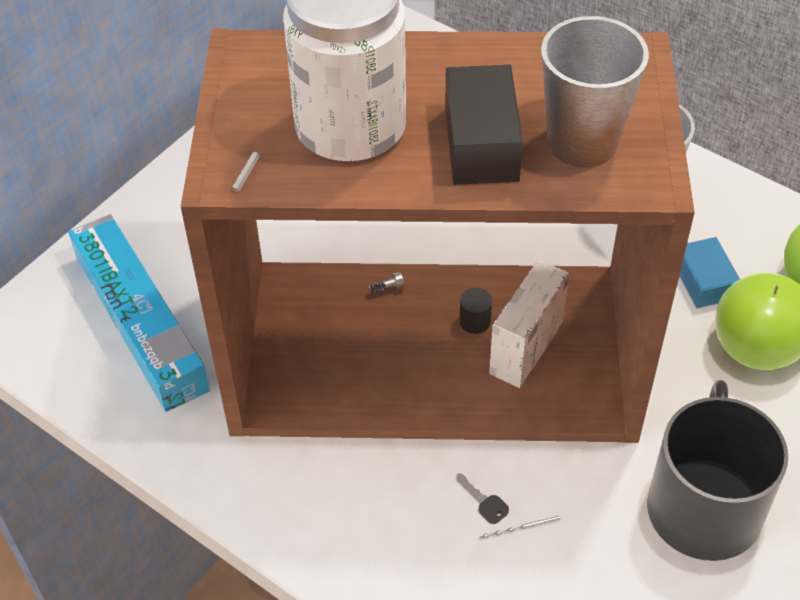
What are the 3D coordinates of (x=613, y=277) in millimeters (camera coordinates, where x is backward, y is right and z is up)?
(-1156, 187, 20)

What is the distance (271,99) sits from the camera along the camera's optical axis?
0.93m

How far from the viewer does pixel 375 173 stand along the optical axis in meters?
0.88

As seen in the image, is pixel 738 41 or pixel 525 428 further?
pixel 738 41

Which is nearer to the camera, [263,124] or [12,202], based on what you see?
[263,124]

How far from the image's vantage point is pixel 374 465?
106.9cm

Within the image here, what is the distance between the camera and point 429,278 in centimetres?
117.3

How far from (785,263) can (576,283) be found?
0.18 m

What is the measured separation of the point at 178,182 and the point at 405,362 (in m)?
0.31

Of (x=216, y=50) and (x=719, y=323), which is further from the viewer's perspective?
(x=719, y=323)

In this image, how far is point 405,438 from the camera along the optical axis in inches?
42.67

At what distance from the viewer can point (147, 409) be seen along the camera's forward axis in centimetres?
110.5

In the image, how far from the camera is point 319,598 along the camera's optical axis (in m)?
1.00

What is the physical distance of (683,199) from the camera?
865mm

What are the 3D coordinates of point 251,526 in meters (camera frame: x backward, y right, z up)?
(-1.036, -0.117, -0.178)

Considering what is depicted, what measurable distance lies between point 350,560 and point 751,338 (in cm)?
37.1

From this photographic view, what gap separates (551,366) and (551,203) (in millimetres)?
276
